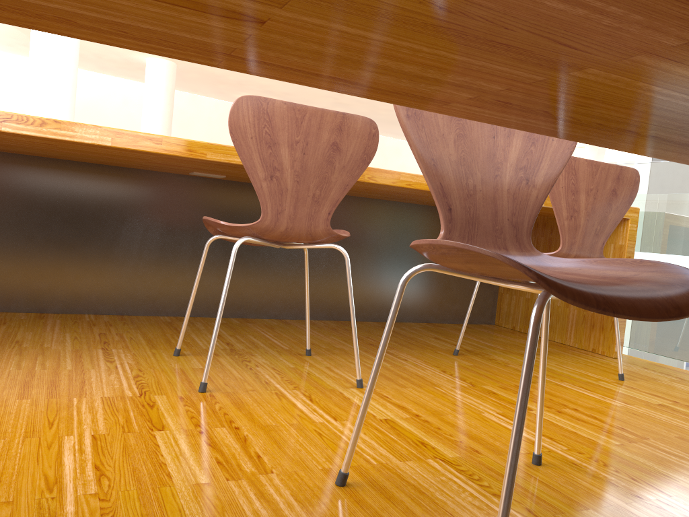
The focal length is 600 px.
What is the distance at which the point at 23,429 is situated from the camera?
1049 millimetres

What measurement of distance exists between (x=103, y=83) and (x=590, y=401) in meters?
9.95

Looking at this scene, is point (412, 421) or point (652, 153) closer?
point (652, 153)

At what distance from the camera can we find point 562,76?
526mm

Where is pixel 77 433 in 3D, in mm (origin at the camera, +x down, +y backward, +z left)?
(309, -1057, 474)

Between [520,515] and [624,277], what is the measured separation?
0.39m

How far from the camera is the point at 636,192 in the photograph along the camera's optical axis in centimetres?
195

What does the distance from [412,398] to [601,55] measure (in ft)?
3.79

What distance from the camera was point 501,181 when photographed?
39.4 inches

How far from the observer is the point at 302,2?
16.2 inches

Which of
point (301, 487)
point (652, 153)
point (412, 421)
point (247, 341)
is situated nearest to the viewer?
point (652, 153)

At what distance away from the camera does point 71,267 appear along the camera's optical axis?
2176 millimetres

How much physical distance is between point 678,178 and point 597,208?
0.70 metres

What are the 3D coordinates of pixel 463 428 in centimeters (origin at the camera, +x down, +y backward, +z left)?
(37, -130, -26)

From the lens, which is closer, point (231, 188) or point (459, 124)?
point (459, 124)

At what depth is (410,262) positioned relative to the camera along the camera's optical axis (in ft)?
9.14

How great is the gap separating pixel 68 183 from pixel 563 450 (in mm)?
1837

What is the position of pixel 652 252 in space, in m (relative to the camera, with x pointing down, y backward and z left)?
(-0.02, -2.40, -1.24)

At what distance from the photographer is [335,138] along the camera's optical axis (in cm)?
146

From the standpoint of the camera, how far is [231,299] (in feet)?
8.00

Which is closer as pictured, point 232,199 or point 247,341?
point 247,341

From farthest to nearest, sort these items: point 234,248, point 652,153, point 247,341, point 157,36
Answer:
point 247,341 → point 234,248 → point 652,153 → point 157,36

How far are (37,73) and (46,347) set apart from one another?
484 centimetres
